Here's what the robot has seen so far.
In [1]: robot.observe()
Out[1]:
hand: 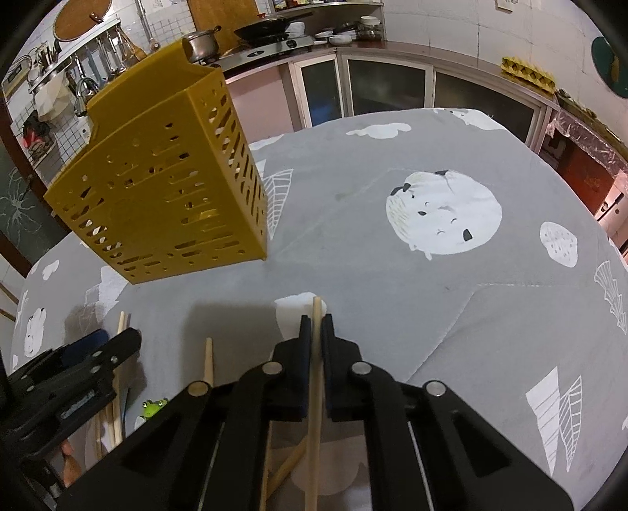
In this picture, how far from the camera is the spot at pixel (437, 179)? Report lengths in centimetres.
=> 20
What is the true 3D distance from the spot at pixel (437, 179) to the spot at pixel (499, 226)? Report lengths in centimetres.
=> 7
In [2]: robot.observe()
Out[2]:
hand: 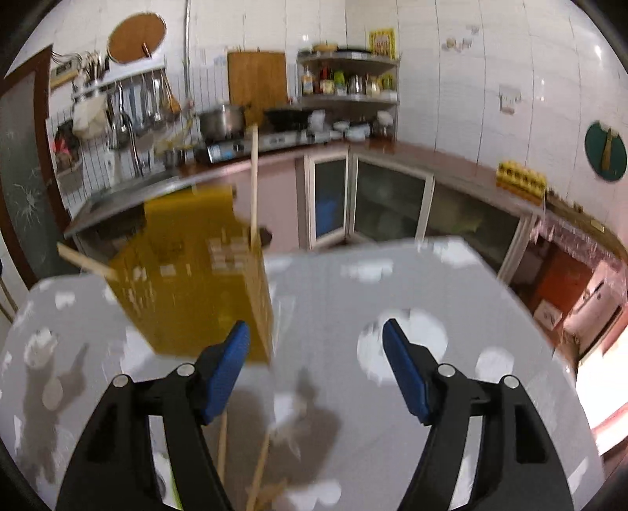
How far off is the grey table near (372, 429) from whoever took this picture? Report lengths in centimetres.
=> 18
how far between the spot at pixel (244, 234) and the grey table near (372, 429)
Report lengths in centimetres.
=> 23
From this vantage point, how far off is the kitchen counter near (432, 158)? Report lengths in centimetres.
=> 115
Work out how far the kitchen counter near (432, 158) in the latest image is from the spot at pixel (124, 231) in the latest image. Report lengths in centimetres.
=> 158
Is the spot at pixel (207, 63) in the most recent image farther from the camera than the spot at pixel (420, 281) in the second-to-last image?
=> Yes
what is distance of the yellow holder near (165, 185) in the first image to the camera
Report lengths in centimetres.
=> 12
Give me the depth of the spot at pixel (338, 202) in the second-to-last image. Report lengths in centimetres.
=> 20
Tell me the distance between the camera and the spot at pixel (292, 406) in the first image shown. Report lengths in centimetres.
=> 6
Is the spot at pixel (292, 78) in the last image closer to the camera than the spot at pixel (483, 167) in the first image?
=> No
